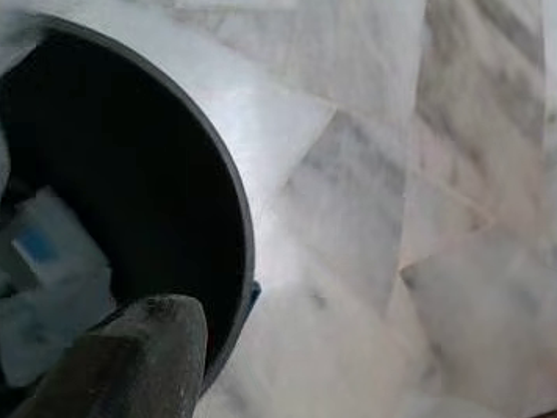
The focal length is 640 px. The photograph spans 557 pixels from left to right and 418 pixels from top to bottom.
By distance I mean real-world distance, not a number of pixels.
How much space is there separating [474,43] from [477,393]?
57.5 centimetres

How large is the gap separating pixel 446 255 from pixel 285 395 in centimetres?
34.4

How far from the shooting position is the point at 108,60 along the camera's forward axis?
44.3cm

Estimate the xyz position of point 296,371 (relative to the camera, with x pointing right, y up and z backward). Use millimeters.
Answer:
(22, -205, -784)

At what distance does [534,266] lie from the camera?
1055 mm

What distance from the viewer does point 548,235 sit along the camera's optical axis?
108.7cm

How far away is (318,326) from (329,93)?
1.058 feet

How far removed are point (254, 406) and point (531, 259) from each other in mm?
572

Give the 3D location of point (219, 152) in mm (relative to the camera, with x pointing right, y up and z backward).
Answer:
(-41, 38, -465)

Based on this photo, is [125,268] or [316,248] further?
[316,248]

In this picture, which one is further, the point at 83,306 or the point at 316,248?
the point at 316,248

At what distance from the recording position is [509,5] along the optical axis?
3.732 feet

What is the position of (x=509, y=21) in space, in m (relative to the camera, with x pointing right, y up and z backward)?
(0.407, 0.329, -1.130)

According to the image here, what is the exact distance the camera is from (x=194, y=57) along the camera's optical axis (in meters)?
0.815

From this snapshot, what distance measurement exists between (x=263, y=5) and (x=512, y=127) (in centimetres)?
48.4

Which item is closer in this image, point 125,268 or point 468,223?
point 125,268

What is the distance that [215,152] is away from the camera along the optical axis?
46.8 centimetres

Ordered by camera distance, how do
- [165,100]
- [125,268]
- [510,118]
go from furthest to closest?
[510,118] → [125,268] → [165,100]

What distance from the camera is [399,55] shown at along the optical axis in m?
0.980

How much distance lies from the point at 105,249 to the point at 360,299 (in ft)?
1.161

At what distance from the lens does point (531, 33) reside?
116.1 centimetres

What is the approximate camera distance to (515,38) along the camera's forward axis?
113.3cm

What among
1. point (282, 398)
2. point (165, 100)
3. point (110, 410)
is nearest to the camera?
point (110, 410)
